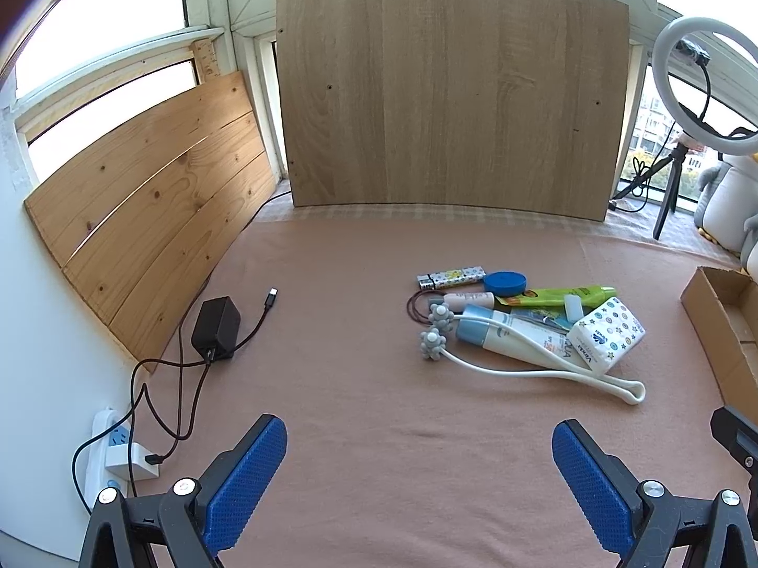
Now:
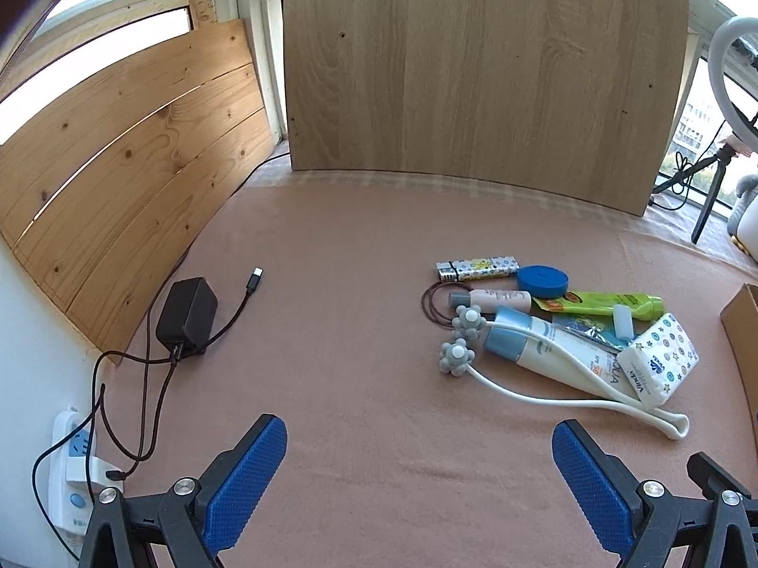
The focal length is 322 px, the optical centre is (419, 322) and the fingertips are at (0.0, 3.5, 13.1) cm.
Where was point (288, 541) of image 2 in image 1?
[304, 498]
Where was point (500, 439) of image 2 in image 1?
[472, 406]
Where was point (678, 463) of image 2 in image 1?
[639, 425]
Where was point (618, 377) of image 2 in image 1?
[570, 352]
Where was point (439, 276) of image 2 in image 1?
[420, 286]
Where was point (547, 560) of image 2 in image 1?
[520, 505]
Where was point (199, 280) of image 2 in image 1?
[226, 299]
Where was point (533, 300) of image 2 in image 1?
[496, 298]
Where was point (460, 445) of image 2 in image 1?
[440, 412]
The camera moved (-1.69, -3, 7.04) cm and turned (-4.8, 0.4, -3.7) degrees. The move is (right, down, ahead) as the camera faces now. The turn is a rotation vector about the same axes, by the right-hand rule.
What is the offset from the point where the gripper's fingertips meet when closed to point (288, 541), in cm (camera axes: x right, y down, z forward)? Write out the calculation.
Same point in image 1: (304, 498)
Lens distortion: too large to triangulate
Depth ~ 17.0 cm
Right of the camera ~ -9.0 cm
Down from the camera ~ 15.0 cm
Offset = (right, down, depth) - fingertips = (-9.0, 15.0, 17.0) - (0.0, 3.5, 13.1) = (-9.0, 11.5, 3.9) cm
Between the fingers? no
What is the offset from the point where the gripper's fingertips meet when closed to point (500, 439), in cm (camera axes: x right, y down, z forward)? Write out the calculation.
Same point in image 1: (472, 406)
Lens distortion: too large to triangulate
Depth ~ 21.9 cm
Right of the camera ~ 5.9 cm
Down from the camera ~ 8.5 cm
Offset = (right, down, depth) - fingertips = (5.9, 8.5, 21.9) - (0.0, 3.5, 13.1) = (5.9, 5.0, 8.8) cm
Between the fingers? no
